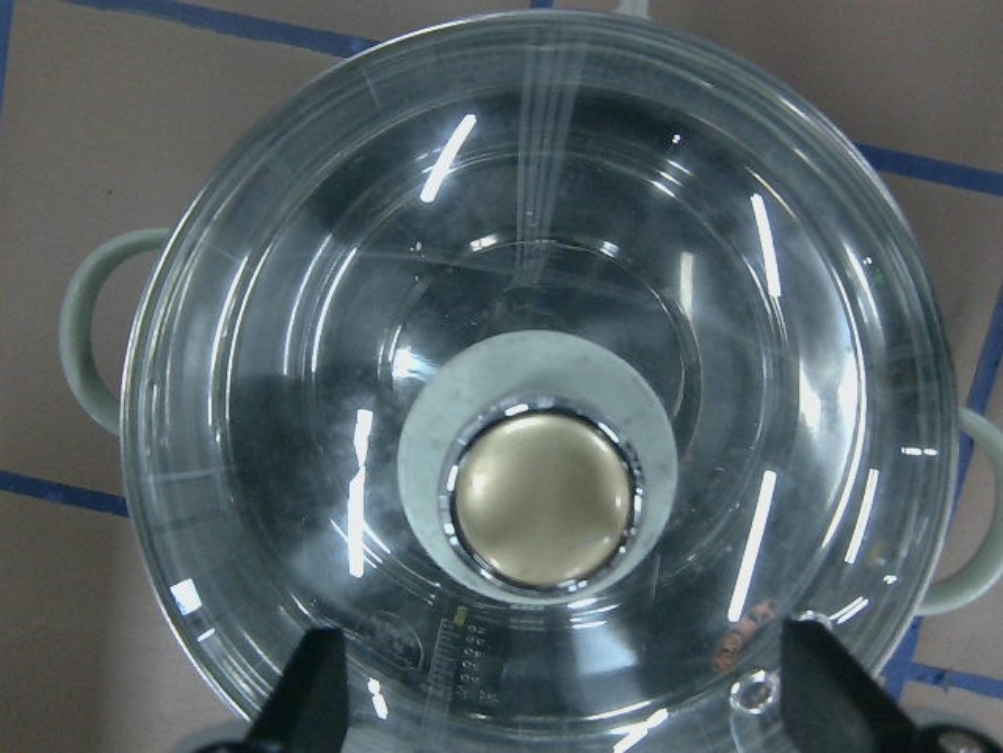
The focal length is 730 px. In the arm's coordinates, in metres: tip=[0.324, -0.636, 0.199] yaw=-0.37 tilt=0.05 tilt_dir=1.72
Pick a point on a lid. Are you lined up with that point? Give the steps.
Lid: pixel (314, 314)
Where the gripper would land: (541, 468)
Error right in the picture ≈ -0.075 m
Error up in the picture ≈ 0.075 m
Picture right, in the arm's axes = (cos(yaw), sin(yaw)) = (cos(-0.37), sin(-0.37)) = (0.932, -0.362)
Picture up, in the arm's axes = (-sin(yaw), cos(yaw)) = (0.362, 0.932)
Move = error right * picture right + error up * picture up = -0.075 * (0.932, -0.362) + 0.075 * (0.362, 0.932) = (-0.043, 0.097) m
New position = tip + move = (0.324, -0.636) + (-0.043, 0.097) = (0.281, -0.539) m
Distance to move = sqrt((-0.043)^2 + 0.097^2) = 0.106 m
Lined up (within 0.02 m)? 0.106 >= 0.02, so no
